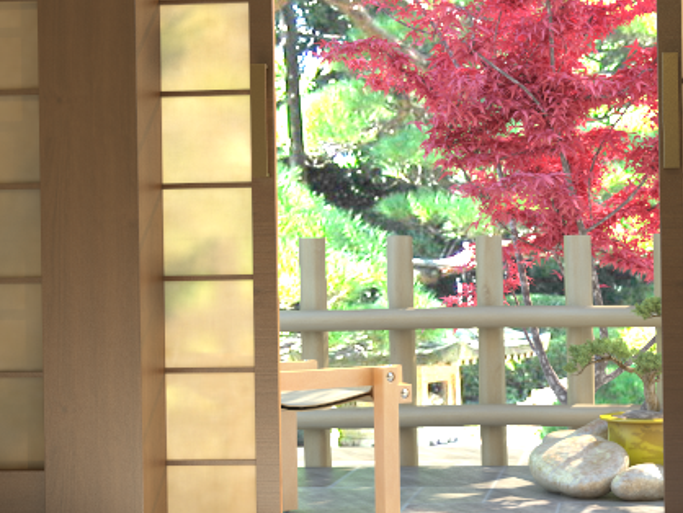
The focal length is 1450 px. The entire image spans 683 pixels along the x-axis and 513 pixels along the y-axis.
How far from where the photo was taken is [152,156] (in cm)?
394

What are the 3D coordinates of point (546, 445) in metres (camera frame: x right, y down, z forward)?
(0.81, 0.74, 5.65)

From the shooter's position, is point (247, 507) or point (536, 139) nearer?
point (247, 507)

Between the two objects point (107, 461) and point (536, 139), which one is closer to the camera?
point (107, 461)

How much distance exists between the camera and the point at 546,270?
9946 mm

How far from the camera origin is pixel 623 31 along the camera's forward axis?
9.91 m

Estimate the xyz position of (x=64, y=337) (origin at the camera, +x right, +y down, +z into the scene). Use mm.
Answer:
(-709, 210, 3852)

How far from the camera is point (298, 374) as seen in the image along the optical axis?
15.0 feet

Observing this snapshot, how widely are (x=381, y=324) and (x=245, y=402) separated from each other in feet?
8.13

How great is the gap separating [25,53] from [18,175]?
33 centimetres

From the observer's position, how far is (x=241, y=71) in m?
3.99

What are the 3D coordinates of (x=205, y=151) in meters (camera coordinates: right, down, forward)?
(-0.36, -0.28, 4.00)

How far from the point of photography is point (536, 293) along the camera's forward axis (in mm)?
9945

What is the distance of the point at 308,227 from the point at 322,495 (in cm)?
452

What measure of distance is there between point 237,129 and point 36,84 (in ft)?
1.76

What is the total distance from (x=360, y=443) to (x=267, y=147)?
6.25 m

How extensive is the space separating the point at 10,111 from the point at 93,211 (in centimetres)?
39

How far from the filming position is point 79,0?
386cm

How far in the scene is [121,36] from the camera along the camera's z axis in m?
3.84

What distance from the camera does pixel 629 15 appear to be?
7875mm
